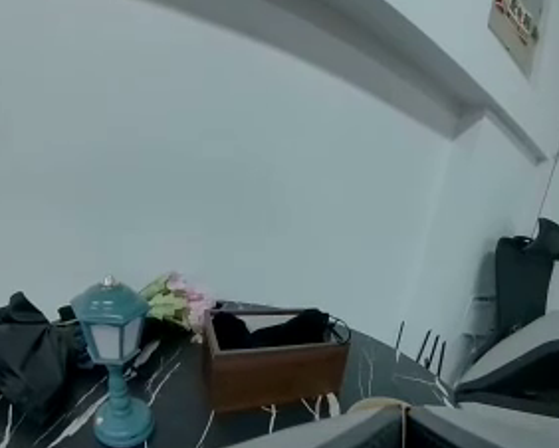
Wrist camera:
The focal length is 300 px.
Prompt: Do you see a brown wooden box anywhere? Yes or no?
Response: yes

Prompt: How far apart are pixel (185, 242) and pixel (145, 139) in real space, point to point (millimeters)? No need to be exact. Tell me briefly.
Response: Taking depth into account, pixel (185, 242) and pixel (145, 139) are 226 millimetres apart.

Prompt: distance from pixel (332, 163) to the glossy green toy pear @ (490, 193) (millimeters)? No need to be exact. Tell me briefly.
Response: I can't answer that: there isn't a glossy green toy pear in the photo.

